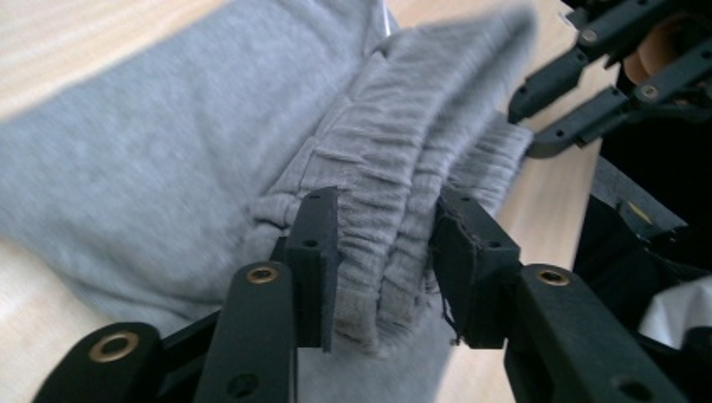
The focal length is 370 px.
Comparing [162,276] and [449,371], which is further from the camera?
[449,371]

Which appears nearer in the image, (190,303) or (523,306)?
(523,306)

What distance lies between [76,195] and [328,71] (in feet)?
0.45

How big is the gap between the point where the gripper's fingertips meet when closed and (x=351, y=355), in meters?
0.04

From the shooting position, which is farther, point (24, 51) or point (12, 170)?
point (24, 51)

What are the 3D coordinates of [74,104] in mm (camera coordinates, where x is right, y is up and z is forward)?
(-116, 40, 149)

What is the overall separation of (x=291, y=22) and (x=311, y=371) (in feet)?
0.61

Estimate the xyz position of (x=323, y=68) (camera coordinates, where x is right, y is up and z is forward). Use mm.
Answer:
(-19, 76, 208)

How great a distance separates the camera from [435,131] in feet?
0.39

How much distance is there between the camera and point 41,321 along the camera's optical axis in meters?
0.12

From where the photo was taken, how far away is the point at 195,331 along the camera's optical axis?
0.207 feet

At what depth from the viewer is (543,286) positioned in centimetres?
6.7

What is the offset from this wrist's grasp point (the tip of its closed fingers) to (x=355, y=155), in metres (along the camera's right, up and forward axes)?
(-0.010, 0.023, 0.010)

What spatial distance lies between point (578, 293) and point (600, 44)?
0.508 ft

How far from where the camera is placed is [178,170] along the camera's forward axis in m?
0.15

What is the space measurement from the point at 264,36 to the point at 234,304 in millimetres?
177

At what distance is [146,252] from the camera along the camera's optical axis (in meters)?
0.14

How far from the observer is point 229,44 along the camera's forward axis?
0.618 ft

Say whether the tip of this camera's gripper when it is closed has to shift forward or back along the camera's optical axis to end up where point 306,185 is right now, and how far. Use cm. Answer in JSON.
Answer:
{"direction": "forward", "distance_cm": 2.2}

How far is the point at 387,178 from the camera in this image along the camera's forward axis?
0.10 metres

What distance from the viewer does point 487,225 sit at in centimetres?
8.3

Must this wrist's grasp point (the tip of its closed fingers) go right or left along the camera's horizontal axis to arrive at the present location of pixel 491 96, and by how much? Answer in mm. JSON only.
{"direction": "right", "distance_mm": 42}

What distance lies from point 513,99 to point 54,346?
0.674ft

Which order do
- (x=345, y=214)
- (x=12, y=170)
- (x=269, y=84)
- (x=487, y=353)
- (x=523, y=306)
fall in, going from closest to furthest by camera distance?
(x=523, y=306), (x=345, y=214), (x=12, y=170), (x=487, y=353), (x=269, y=84)

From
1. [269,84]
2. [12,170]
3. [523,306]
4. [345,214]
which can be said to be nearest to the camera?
[523,306]

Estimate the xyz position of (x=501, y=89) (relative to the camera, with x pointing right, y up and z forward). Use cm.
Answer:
(5.7, 4.4, 14.3)

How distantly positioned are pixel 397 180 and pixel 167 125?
113 mm
